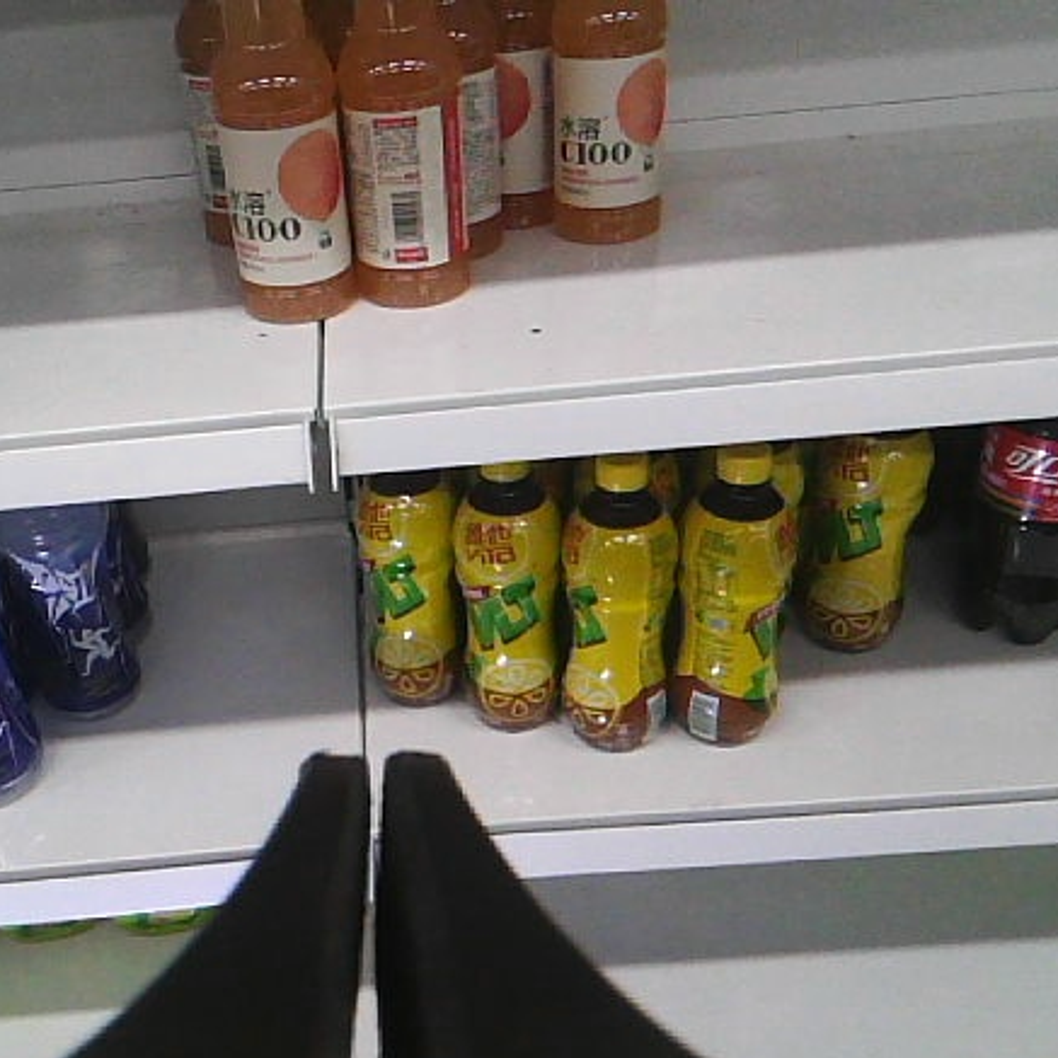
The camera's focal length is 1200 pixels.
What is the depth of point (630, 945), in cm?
95.2
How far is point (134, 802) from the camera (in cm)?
78.1
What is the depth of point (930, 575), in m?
0.90
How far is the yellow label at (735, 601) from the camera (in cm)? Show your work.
Actual size: about 5.5 cm
Endpoints: (683, 596), (780, 606)
Size in pixels = sqrt((780 - 683)^2 + (606 - 596)^2) = 98 px
Distance = focal length * actual size / size in pixels = 1200 * 5.5 / 98 = 67.3 cm
